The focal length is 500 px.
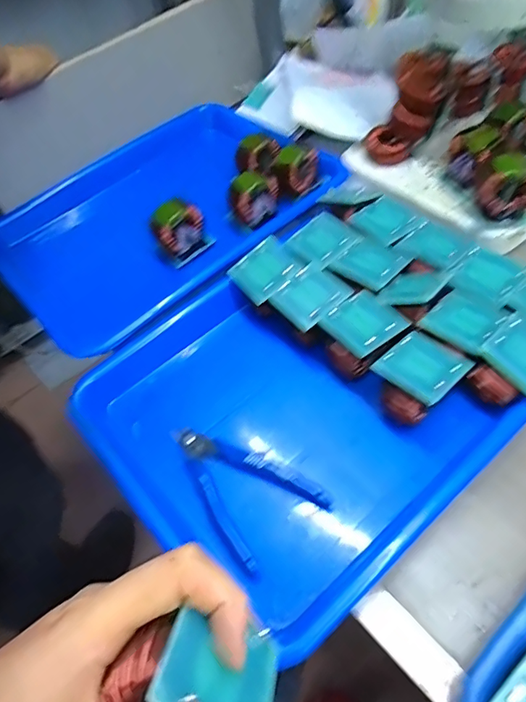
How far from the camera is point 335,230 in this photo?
417 millimetres

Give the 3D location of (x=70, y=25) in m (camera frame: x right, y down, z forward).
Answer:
(-0.468, -0.790, 1.210)

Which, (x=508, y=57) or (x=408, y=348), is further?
(x=508, y=57)

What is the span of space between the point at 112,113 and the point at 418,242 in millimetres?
427

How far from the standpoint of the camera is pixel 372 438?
13.98 inches

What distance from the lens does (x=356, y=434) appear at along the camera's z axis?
14.11 inches

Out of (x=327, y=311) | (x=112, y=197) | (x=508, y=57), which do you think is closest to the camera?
(x=327, y=311)

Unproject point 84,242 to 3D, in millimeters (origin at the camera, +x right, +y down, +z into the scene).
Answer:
(-216, -131, 600)

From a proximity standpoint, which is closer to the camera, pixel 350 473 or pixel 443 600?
pixel 443 600

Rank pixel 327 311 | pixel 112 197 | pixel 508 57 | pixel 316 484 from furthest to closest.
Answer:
pixel 112 197
pixel 508 57
pixel 327 311
pixel 316 484

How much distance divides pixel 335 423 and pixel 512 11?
315mm

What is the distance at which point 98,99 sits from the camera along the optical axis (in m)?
0.582

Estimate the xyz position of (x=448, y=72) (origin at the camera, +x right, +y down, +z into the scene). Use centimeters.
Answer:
(18.4, -27.6, 49.2)

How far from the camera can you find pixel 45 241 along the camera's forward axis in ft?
1.873

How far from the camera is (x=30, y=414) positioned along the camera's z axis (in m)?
1.434

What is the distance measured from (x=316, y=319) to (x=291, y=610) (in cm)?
19.2

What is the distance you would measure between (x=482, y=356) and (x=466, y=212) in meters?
0.175

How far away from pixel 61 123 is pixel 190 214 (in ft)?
0.761

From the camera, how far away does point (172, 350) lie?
16.47 inches

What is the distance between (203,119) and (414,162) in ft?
0.910

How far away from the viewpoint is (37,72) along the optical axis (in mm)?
496

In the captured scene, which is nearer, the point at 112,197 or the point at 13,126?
the point at 13,126

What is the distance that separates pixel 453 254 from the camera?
1.256 feet
